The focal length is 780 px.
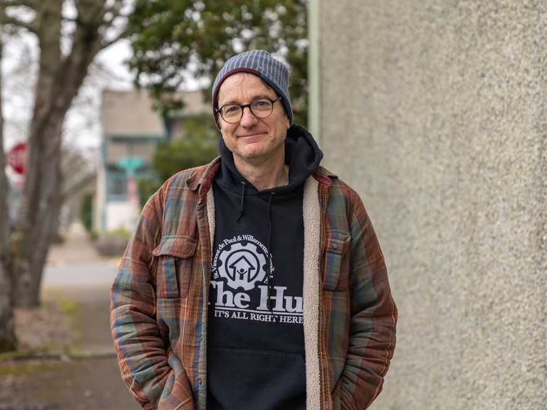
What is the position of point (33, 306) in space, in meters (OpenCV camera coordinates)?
(-3.82, 1.62, 12.29)

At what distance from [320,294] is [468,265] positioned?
49.9 inches

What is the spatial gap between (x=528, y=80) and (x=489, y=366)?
1140mm

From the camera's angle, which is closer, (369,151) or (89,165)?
(369,151)

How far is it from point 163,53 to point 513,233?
5881 mm

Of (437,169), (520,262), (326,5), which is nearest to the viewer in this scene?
(520,262)

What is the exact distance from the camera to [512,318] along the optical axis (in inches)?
117

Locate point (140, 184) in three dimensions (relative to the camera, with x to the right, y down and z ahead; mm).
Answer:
(-4172, -654, 24287)

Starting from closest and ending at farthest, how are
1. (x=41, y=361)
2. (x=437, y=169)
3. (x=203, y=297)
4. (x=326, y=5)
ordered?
(x=203, y=297) → (x=437, y=169) → (x=326, y=5) → (x=41, y=361)

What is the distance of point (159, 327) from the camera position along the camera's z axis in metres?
2.38

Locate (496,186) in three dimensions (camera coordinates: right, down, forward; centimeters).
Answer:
(88, -7, 310)

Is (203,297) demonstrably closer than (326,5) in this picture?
Yes

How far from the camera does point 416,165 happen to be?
12.9 feet

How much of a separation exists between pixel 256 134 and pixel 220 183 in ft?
0.68

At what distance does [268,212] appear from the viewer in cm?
232

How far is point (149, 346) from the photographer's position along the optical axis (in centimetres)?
233

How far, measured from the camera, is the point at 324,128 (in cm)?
565

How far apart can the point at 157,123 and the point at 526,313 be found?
42590 mm

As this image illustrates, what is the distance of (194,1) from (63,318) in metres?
6.20

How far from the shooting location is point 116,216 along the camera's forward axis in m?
43.4

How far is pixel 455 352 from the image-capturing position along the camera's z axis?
11.4ft

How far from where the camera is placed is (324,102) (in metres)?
5.64

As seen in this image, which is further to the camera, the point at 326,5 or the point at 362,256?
the point at 326,5
